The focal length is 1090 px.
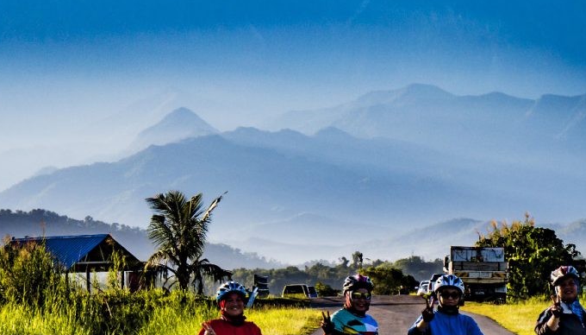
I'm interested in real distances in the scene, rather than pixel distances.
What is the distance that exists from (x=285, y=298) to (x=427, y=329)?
51.7 m

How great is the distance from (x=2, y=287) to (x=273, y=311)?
17070 mm

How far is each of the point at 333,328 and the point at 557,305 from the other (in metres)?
2.19

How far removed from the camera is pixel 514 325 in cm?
3356

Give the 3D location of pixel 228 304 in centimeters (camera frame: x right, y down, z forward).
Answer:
(-59, 125, 1002)

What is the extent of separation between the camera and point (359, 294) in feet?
34.2

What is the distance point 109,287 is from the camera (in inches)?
1146

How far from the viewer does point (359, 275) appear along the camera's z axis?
10414mm

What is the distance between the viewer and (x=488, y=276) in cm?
5634

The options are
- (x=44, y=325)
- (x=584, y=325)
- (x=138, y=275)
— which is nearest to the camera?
(x=584, y=325)

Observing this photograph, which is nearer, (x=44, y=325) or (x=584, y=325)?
(x=584, y=325)

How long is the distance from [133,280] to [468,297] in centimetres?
1905

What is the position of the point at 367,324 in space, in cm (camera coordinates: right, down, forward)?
(72, 151, 1047)

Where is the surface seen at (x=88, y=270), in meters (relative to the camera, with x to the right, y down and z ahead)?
(-6.39, 3.23, 34.33)

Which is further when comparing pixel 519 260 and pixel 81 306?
pixel 519 260

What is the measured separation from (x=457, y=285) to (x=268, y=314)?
29.4m

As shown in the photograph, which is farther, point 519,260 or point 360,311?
point 519,260

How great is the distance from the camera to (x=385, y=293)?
252 feet

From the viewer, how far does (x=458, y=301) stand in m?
10.7

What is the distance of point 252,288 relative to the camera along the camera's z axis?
10.4m

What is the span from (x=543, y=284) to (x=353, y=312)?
4019 cm

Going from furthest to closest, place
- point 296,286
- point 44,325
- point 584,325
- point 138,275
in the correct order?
point 296,286, point 138,275, point 44,325, point 584,325

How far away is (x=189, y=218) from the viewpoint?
5102 centimetres
